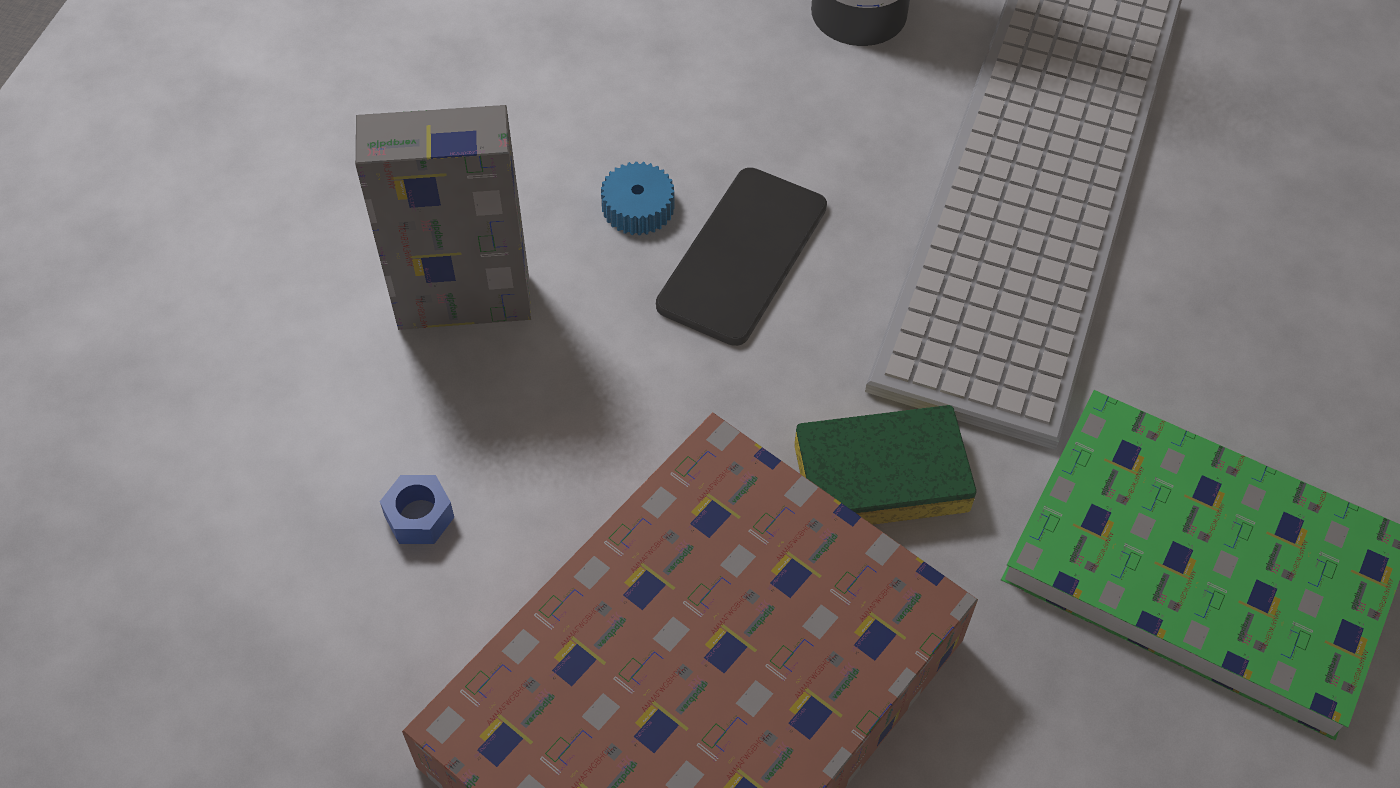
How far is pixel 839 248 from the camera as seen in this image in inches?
44.62

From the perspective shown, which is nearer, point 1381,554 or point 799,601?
point 799,601

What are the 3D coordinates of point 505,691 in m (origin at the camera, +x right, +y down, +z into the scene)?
(-0.108, 0.165, 0.888)

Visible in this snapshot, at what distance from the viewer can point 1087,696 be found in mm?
954

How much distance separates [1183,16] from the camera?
49.65 inches

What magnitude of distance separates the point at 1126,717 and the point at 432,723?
0.406 metres

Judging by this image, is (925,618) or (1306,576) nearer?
(925,618)

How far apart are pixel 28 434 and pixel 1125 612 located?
707mm

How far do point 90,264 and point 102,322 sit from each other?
0.173 ft

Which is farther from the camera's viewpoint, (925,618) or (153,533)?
(153,533)

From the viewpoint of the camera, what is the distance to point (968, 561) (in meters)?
1.002

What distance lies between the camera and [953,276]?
1104 mm

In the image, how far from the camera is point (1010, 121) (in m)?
1.180

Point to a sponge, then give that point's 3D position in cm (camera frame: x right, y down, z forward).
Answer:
(890,463), at (12.0, 4.4, 101.0)

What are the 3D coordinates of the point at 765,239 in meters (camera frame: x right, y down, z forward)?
(0.046, -0.109, 1.126)

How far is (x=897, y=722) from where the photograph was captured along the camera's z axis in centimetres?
94.3

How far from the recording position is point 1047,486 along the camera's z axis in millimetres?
1006

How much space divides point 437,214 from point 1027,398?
400mm
